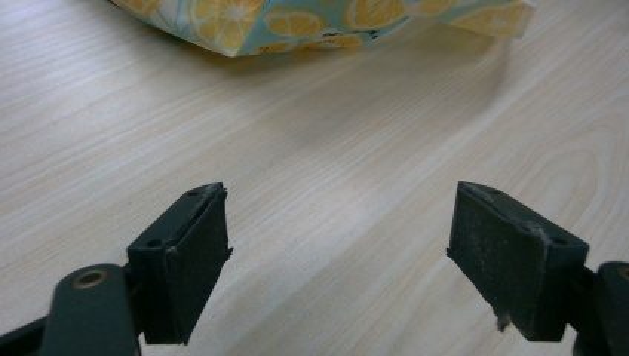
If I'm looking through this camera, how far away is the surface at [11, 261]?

121mm

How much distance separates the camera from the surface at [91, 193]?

139mm

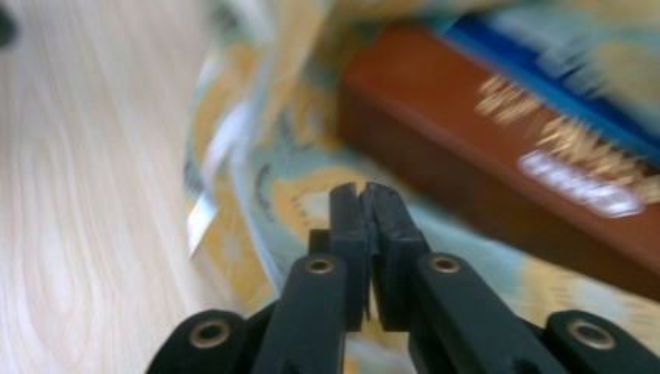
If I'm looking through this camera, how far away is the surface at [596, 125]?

140mm

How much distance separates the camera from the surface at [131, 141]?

193mm

